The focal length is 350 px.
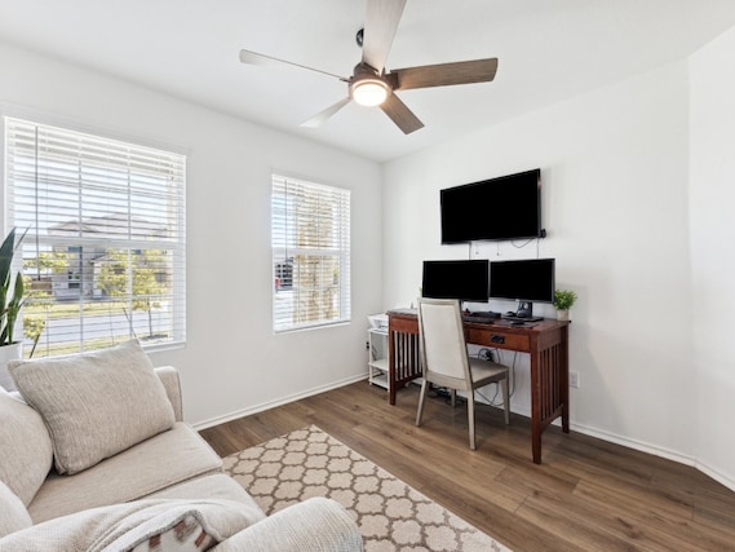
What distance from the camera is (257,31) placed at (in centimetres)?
187

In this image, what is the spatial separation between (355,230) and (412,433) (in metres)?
2.11

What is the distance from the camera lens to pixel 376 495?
6.13 ft

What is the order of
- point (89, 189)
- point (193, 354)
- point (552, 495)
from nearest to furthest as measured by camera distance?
point (552, 495), point (89, 189), point (193, 354)

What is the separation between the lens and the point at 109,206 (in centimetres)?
231

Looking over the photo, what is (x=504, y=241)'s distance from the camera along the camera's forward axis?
294 centimetres

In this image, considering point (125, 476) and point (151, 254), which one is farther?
point (151, 254)

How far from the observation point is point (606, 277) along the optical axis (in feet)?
7.98

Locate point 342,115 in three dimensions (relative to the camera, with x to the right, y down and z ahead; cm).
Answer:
(-20, -131, 283)

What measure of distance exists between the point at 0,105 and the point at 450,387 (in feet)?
10.5

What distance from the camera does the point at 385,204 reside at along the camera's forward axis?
4.01 metres

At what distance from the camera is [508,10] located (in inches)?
67.7

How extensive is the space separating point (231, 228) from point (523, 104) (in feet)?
8.18

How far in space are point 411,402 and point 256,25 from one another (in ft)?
9.77

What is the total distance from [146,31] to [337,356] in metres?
2.89

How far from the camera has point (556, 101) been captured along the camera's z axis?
8.60 feet

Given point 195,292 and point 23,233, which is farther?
point 195,292

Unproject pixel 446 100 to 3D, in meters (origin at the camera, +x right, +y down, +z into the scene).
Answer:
(0.59, -1.31, 2.58)

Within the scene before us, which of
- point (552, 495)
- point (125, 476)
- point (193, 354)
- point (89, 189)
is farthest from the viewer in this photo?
point (193, 354)

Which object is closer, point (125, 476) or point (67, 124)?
point (125, 476)

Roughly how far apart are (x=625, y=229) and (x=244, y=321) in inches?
115

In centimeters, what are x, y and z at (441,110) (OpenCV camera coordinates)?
(59, -131, 275)

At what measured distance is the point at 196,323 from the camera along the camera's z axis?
2657 mm
